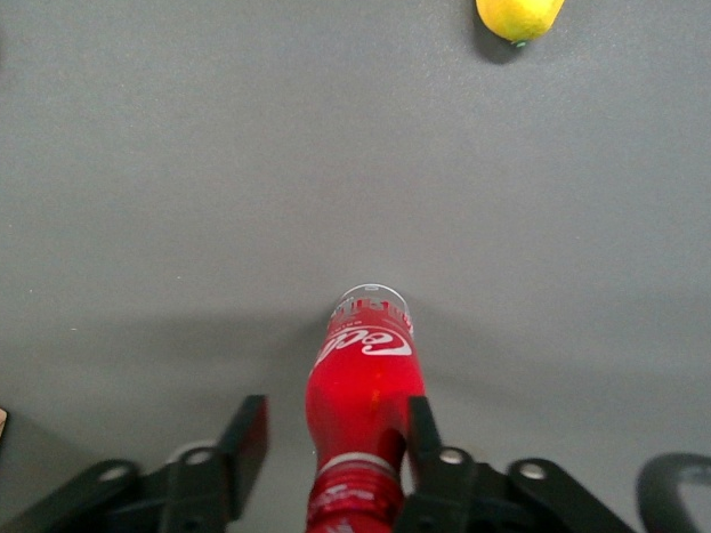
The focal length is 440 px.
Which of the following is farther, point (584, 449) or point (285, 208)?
point (584, 449)

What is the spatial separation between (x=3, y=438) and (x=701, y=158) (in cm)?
51.2

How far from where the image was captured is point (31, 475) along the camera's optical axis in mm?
327

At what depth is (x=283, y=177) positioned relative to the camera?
27.9cm

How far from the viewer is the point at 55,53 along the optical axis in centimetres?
27.1

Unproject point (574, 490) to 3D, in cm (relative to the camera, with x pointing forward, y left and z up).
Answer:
(9.1, -4.6, -4.7)

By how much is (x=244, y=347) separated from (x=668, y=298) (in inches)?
11.11

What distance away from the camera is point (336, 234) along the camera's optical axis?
0.932 ft

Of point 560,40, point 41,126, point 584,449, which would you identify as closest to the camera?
point 560,40

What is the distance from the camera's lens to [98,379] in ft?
1.019

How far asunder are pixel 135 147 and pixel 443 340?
0.774 feet

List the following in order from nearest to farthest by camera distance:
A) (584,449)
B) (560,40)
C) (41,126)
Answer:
(560,40)
(41,126)
(584,449)

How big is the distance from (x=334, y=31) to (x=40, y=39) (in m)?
0.182

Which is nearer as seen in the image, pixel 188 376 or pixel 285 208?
pixel 285 208

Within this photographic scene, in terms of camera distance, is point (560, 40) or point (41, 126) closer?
point (560, 40)

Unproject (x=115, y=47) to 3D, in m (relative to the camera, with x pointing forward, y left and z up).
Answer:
(0.269, 0.147, 0.135)

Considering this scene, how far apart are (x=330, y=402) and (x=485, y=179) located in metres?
0.179

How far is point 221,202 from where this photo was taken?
0.930 ft

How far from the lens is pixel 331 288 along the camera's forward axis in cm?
29.1

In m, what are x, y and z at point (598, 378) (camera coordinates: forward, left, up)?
(0.295, -0.165, -0.076)

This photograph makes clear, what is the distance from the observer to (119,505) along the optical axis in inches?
3.77

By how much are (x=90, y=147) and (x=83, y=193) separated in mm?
30

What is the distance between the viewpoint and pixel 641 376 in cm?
29.3
